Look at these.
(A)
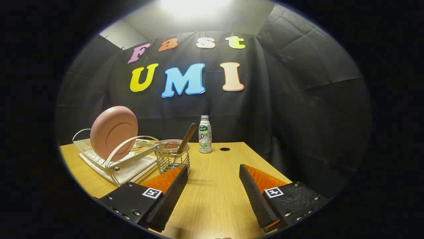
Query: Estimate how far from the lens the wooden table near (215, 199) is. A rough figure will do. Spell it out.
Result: seven inches
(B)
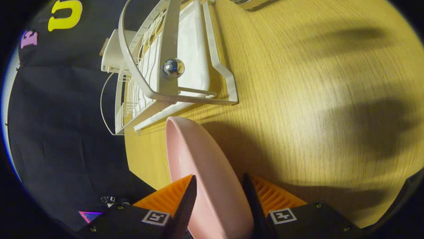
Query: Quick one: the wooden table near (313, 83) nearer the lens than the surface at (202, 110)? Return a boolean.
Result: true
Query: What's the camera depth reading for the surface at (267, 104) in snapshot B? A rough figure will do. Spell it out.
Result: five inches
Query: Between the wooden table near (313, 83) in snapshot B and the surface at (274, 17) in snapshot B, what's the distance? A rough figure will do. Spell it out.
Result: four inches
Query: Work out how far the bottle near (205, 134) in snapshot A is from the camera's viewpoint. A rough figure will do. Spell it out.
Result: nineteen inches
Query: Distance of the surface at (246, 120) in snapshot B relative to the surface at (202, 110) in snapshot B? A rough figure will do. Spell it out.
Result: three inches
